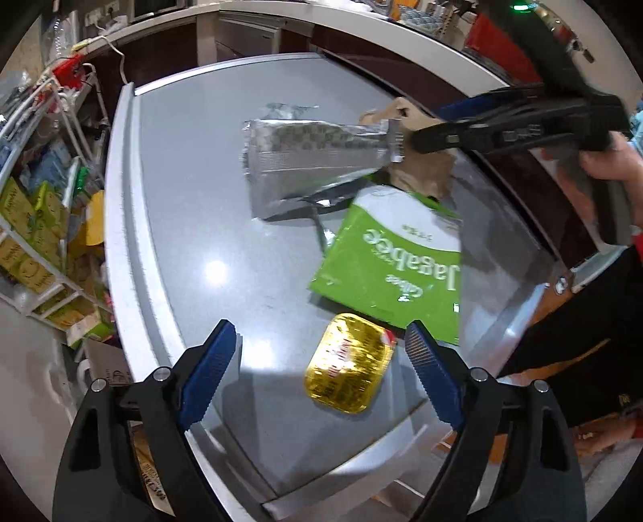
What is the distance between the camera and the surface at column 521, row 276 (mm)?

Around 183 mm

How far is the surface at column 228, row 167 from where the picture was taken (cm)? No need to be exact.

Around 18 cm

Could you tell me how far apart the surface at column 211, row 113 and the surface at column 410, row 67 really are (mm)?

Around 260 mm

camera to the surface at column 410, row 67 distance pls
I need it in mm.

Around 236 mm

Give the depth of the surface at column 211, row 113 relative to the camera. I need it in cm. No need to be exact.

Around 22 cm

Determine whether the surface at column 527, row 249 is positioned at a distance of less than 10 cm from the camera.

No

